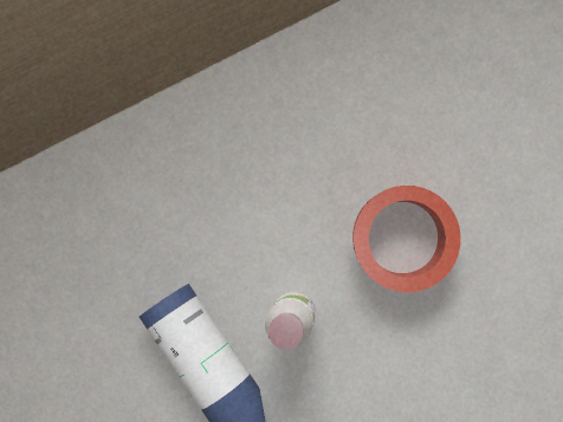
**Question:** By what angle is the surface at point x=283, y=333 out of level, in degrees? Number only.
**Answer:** 0

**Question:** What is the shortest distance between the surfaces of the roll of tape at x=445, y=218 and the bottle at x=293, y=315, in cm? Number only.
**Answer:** 6.3

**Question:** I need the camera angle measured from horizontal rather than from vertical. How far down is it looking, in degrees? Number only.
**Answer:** 85

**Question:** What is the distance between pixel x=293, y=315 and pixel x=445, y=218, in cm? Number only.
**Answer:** 18.1

